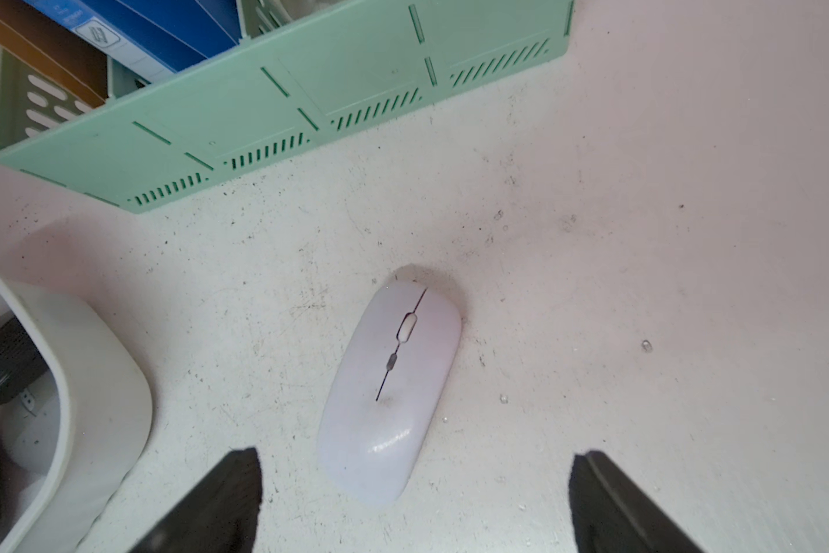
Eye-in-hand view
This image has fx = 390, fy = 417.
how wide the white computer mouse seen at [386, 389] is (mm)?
56
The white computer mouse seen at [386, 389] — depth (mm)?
205
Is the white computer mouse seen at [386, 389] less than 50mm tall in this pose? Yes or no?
Yes.
